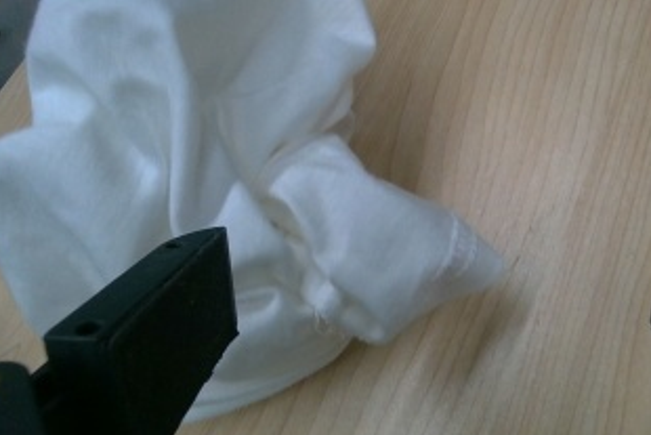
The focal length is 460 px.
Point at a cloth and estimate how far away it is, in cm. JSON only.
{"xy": [208, 154], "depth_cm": 10.8}
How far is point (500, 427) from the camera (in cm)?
14.5
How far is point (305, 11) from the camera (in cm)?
15.4
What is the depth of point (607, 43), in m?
0.185
